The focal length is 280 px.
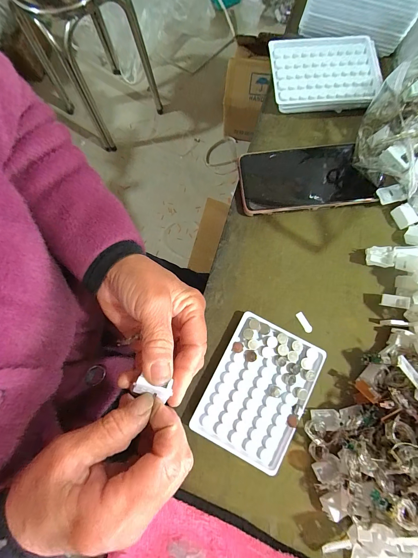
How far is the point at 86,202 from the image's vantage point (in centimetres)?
25.3

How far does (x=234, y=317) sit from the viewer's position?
30.4cm

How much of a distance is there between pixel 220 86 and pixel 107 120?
50.5cm

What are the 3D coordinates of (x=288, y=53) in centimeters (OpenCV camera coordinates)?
(9.9, -28.2, 34.6)

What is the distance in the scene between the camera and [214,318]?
306mm

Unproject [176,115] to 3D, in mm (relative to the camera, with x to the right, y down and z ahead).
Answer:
(-140, -712, 1201)

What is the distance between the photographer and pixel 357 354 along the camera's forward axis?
0.29m

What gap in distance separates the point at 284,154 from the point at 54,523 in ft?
1.27

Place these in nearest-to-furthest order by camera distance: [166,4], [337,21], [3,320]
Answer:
[3,320], [337,21], [166,4]

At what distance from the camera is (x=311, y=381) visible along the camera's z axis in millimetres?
278

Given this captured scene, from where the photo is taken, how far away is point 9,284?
203mm

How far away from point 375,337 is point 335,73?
0.33 m

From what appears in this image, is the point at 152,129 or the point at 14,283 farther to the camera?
the point at 152,129

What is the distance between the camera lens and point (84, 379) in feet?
1.11

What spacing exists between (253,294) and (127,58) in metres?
1.43

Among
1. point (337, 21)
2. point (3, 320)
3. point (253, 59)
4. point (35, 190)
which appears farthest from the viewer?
point (253, 59)

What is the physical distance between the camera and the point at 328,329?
0.30m

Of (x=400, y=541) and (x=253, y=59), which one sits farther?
(x=253, y=59)

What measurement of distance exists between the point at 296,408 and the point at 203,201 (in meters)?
0.96

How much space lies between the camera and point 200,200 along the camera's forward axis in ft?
3.69

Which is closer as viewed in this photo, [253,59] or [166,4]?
[253,59]

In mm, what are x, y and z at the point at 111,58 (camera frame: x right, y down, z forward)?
(-444, -1001, 1253)

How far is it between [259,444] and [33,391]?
0.691ft
